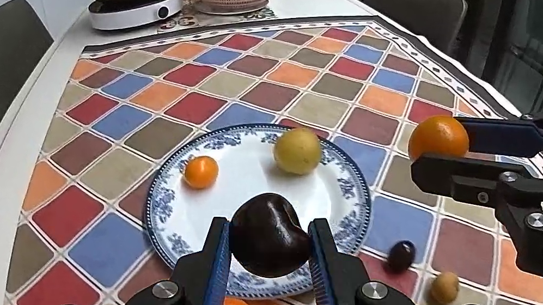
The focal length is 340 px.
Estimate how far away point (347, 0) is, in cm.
92.2
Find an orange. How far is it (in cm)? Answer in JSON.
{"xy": [440, 133], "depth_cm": 13.8}
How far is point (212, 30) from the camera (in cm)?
69.2
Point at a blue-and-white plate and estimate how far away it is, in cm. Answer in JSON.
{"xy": [177, 216], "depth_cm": 30.1}
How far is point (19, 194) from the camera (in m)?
0.319
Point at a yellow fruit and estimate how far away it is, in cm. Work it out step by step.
Location: (298, 147)
Edges: (273, 151), (321, 151)
Size in pixels = 321 - 273 = 48 px
Real size ≈ 4.8 cm
Depth = focal length × real size / size in pixels = 340 × 4.8 / 48 = 34.0 cm
